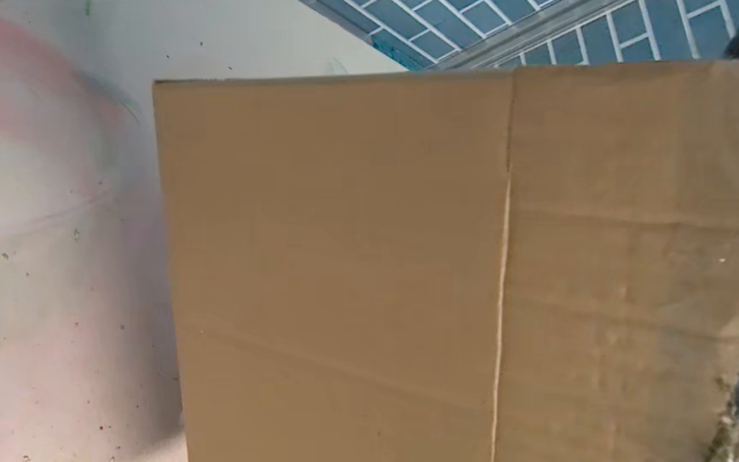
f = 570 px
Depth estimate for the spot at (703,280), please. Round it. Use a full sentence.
The spot at (703,280) lies at roughly 16 cm from the camera.
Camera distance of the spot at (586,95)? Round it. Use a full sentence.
From where the picture was taken, the spot at (586,95) is about 16 cm away.
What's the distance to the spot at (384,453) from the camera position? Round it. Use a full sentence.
The z-distance from the camera to the spot at (384,453) is 22 cm.
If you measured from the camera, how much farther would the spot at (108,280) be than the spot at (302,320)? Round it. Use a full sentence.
The camera's distance to the spot at (108,280) is greater than its distance to the spot at (302,320) by 14 cm.
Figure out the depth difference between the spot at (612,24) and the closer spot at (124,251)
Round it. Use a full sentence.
Seen from the camera, the spot at (612,24) lies further off than the spot at (124,251) by about 47 cm.
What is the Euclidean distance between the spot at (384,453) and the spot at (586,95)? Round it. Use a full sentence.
The segment joining the spot at (384,453) and the spot at (586,95) has a length of 14 cm.
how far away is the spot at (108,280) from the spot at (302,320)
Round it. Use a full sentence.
The distance of the spot at (302,320) from the spot at (108,280) is about 20 cm.
